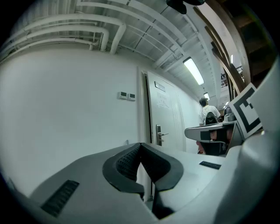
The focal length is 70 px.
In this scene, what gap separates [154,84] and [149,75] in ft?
0.617

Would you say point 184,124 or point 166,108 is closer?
point 166,108

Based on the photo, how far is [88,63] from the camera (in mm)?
616

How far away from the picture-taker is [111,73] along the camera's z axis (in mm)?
767

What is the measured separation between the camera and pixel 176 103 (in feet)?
4.691

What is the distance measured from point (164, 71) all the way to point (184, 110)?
1.195 meters

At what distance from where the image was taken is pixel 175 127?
116.2 centimetres

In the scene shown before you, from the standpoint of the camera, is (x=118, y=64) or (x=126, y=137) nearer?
(x=126, y=137)

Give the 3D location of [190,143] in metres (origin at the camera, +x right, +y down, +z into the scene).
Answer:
(1.379, 0.884, 1.455)

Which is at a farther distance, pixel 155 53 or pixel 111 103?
pixel 155 53

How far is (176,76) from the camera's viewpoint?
6.651 feet

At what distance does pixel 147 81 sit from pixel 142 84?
106mm

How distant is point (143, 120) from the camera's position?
32.04 inches

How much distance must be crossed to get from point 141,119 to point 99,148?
0.564 m

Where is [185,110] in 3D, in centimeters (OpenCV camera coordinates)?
(130.1, -3.4, 167.9)

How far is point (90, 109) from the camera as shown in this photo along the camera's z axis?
0.561 metres

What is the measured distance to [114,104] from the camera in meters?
0.704

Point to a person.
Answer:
[211, 115]
